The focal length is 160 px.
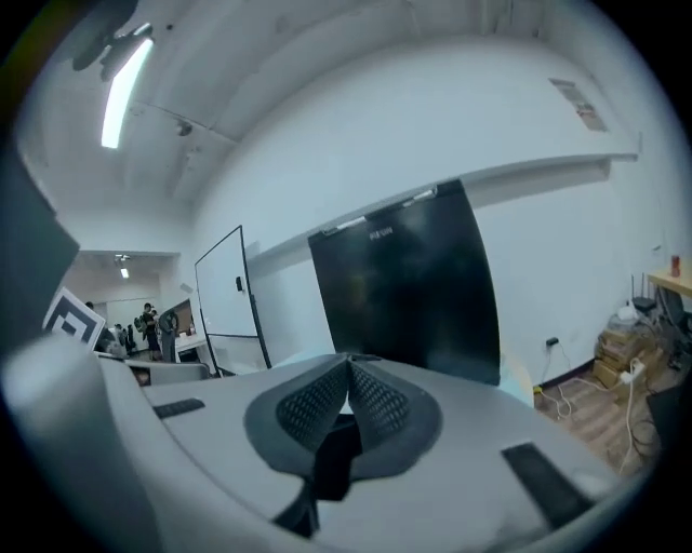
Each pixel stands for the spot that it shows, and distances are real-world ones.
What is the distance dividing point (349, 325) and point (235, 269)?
120.4cm

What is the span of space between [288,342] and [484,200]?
178.4 cm

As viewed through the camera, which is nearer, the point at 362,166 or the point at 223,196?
the point at 362,166

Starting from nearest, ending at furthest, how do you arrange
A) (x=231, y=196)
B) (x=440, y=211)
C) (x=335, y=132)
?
1. (x=440, y=211)
2. (x=335, y=132)
3. (x=231, y=196)

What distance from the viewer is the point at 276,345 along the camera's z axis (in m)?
1.411

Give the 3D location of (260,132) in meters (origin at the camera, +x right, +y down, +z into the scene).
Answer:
(-0.926, -1.499, 1.269)

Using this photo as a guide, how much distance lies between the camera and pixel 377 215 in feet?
1.124

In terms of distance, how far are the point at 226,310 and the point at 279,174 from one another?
1268 millimetres

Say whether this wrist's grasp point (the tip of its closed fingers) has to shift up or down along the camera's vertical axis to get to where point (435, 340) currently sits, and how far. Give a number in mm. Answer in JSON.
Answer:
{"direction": "down", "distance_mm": 89}

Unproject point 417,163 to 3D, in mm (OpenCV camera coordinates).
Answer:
(378, -596, 740)

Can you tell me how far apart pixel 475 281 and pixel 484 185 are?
0.873 m

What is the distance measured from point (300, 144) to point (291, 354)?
1771 millimetres

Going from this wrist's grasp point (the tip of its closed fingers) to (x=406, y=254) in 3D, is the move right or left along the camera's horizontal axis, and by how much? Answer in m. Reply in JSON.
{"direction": "right", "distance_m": 0.127}

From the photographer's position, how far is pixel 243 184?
1348 mm

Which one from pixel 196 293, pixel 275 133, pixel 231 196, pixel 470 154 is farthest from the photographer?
pixel 196 293

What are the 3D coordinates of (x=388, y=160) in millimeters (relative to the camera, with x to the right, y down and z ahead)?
(232, -645, 800)

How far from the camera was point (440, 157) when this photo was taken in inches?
27.10

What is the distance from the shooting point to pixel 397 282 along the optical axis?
33.5cm

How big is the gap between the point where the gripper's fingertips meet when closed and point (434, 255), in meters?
0.279

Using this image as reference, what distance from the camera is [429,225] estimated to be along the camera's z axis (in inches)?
11.81

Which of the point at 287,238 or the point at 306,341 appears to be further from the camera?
the point at 306,341

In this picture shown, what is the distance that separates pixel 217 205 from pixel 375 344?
2.285 m

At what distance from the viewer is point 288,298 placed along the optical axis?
4.328 feet

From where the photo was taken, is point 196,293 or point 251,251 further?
point 196,293

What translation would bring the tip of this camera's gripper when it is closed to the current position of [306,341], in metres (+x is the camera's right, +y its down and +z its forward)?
(-0.330, 0.504, 1.144)

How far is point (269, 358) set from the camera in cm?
146.7

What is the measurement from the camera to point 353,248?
373 millimetres
